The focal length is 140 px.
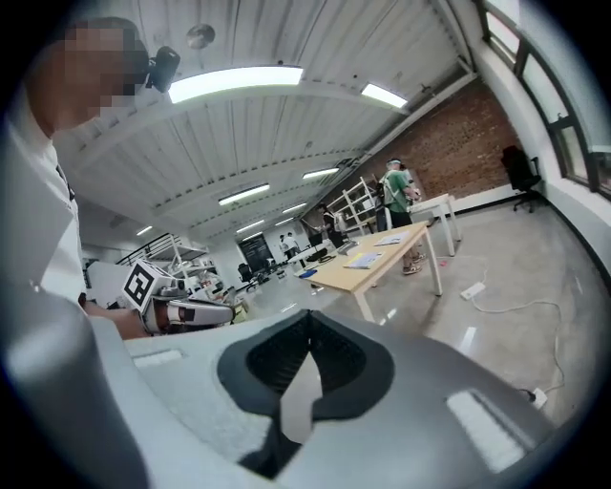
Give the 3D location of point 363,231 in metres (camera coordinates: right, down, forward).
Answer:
(1.868, -0.308, 4.830)

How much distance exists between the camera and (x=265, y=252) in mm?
5769

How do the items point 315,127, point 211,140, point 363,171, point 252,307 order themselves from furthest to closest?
point 363,171 → point 252,307 → point 315,127 → point 211,140

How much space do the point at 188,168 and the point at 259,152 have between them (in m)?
1.26

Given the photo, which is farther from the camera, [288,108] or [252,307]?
[252,307]

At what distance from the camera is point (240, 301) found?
3.18 meters

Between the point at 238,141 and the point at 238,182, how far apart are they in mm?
982

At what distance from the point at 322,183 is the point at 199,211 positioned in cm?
436.1

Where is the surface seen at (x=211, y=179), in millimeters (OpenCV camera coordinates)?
(-1881, -1184, 2362)

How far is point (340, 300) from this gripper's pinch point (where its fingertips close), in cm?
208.8

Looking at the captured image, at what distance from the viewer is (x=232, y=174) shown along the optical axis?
2603mm

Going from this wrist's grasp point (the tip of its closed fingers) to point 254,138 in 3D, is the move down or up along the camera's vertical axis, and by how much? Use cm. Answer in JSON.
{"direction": "up", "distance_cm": 170.1}

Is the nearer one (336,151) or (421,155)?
(421,155)

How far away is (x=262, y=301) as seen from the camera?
3598 mm

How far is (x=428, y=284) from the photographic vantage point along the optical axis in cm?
129.3

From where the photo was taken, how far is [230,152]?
6.564ft

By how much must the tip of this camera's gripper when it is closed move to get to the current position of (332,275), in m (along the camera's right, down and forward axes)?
(0.166, 0.183, 0.848)

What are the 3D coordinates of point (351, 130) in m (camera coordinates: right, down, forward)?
(0.993, -2.572, 2.837)

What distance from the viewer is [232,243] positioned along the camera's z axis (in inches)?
212.07

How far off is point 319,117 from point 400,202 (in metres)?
2.01

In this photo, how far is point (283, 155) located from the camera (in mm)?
2824

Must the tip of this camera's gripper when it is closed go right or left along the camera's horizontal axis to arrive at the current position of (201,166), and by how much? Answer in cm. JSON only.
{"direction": "left", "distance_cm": 176.1}

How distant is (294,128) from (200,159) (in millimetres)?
1648

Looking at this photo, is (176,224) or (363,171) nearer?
(176,224)

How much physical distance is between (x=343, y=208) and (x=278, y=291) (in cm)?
373.0

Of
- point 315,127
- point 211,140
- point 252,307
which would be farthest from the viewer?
point 252,307

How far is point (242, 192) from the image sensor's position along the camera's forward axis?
2.87m
